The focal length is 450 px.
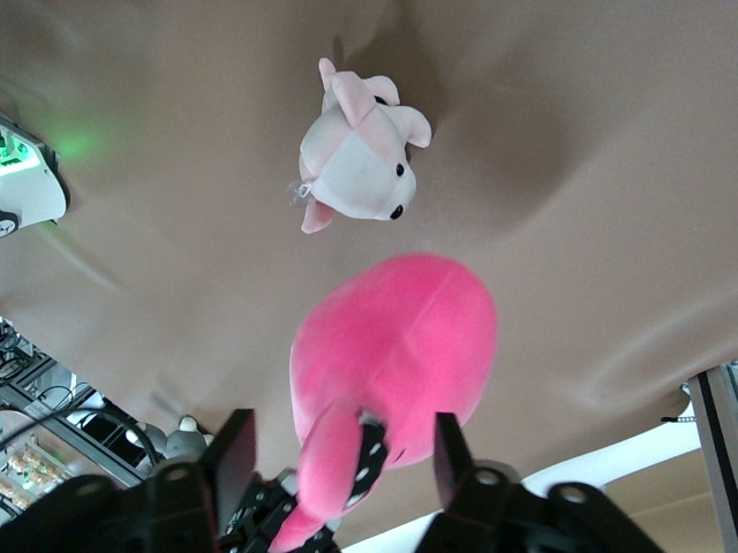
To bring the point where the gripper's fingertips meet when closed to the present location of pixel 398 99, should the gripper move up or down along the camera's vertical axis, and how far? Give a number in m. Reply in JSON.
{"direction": "up", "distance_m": 0.251}

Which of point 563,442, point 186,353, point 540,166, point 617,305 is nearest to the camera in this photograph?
point 540,166

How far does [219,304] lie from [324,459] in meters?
0.641

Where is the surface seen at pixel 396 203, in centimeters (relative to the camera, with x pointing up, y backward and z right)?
(6.9, -39.5, 2.1)

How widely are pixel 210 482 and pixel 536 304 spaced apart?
0.500 meters

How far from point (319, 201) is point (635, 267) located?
345mm

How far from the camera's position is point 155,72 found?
58.3 cm

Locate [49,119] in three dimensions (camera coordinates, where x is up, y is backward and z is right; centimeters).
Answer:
(26.1, -71.2, -52.0)

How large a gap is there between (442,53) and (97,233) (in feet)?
2.367

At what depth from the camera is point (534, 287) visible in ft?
1.775

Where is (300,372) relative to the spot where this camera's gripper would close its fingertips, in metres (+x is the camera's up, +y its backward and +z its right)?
(0.005, -0.117, -0.035)

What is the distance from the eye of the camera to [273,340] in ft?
2.648

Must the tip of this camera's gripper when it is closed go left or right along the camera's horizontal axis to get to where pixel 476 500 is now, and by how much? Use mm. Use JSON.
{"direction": "right", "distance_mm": 35}

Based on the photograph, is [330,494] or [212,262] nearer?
[330,494]

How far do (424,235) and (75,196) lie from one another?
0.653 metres

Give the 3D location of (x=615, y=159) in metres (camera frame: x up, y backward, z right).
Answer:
(0.118, -0.431, 0.236)

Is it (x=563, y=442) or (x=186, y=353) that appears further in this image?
(x=186, y=353)

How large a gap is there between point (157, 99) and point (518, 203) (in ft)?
1.629

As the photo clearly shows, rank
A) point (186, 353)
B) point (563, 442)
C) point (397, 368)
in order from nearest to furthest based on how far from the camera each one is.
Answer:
point (397, 368)
point (563, 442)
point (186, 353)

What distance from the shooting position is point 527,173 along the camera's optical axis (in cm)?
47.1

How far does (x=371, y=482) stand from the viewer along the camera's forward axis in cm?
23.9

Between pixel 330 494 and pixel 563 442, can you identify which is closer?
pixel 330 494

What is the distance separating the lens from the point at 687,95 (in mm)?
380

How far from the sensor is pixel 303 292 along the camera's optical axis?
70.5 cm

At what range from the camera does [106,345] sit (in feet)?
3.550

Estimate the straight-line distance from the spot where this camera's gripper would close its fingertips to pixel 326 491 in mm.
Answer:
69

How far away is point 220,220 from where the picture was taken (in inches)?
27.16
